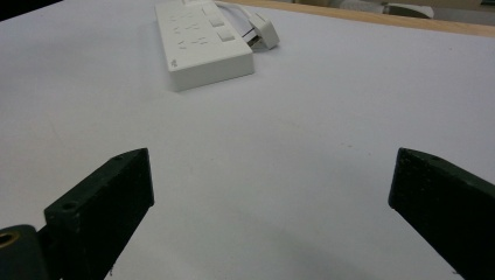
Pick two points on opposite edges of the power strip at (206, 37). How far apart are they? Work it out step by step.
Actual size ≈ 8.2 cm
Edge pixels: (164, 48), (235, 31)
Apparent size = √((235 - 164)² + (48 - 31)²) = 73 px
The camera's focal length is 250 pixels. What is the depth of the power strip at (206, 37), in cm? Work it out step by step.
Depth = focal length · actual size / apparent size = 250 · 8.2 / 73 = 28.1 cm
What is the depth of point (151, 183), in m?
0.095
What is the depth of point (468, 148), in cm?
17.9
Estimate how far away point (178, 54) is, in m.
0.261
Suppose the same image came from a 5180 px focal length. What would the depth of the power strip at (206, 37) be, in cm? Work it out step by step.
Depth = focal length · actual size / apparent size = 5180 · 8.2 / 73 = 581.9 cm
